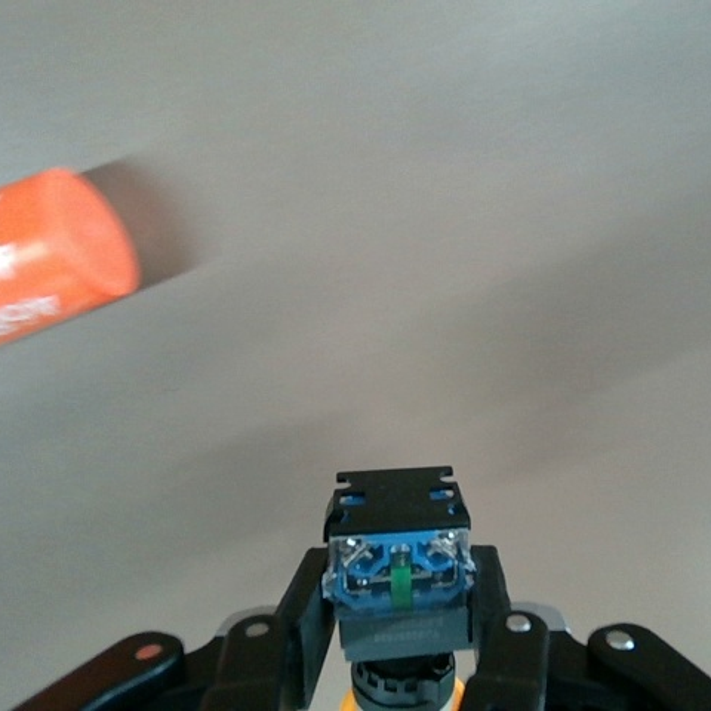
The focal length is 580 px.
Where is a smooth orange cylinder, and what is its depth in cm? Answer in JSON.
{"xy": [46, 252], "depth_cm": 18.1}
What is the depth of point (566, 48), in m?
0.221
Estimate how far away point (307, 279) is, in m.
0.236
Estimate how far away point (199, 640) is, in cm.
29.3
